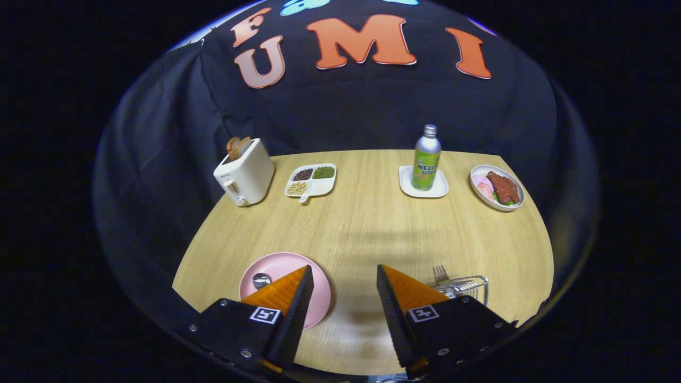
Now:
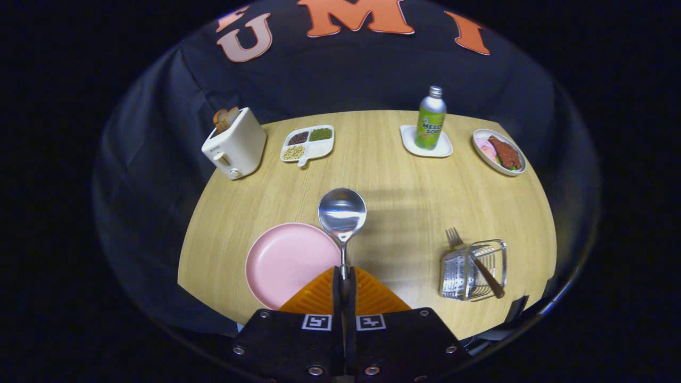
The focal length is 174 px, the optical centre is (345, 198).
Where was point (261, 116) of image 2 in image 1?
[271, 147]
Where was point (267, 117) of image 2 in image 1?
[276, 149]
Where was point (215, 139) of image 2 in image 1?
[226, 166]
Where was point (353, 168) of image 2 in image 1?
[350, 208]
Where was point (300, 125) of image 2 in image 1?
[306, 162]
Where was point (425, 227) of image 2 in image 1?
[413, 264]
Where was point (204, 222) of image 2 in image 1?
[207, 241]
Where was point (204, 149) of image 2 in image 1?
[216, 174]
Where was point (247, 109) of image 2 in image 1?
[258, 140]
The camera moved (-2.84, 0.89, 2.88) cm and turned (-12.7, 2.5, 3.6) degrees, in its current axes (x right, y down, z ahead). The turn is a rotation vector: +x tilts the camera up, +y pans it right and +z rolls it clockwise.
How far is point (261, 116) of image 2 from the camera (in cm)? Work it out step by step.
Match in image 1: (271, 147)
Lens distortion: too large to triangulate
Depth ≈ 73.3 cm
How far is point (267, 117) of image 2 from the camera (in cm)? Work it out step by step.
Match in image 1: (276, 149)
Lens distortion: too large to triangulate
Depth ≈ 73.9 cm
